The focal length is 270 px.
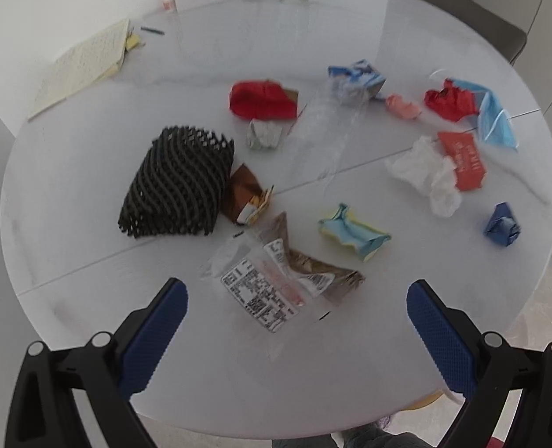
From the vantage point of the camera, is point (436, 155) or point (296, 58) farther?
point (296, 58)

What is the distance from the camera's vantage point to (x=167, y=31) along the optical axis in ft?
1.637

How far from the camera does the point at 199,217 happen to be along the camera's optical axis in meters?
0.240

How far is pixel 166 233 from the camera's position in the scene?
26.0cm

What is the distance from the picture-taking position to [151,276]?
0.248 metres

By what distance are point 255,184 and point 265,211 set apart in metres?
0.029

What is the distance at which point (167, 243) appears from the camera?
10.28 inches

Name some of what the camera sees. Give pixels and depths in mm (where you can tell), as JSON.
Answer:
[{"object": "black foam net", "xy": [179, 184]}, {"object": "clear plastic bag", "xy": [326, 130]}, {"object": "brown snack packet", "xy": [246, 192], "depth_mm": 253}, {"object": "clear printed wrapper", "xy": [265, 291]}, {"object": "crushed yellow-and-blue paper", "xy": [352, 232], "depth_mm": 229}, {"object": "open notebook", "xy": [81, 65]}]

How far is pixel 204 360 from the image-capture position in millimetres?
211

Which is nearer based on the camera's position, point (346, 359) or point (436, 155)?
point (346, 359)

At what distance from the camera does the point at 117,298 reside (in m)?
0.239

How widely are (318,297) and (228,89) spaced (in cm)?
31.6

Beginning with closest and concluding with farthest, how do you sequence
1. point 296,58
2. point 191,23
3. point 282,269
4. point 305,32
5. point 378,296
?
point 282,269 < point 378,296 < point 296,58 < point 305,32 < point 191,23

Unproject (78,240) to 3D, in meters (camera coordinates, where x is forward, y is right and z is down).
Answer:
(0.271, -0.246, 0.023)

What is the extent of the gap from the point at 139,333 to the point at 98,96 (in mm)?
522

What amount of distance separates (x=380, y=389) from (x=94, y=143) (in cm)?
48.1

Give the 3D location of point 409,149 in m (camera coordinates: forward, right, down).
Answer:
(0.290, 0.160, -0.089)

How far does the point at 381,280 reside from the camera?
230 mm
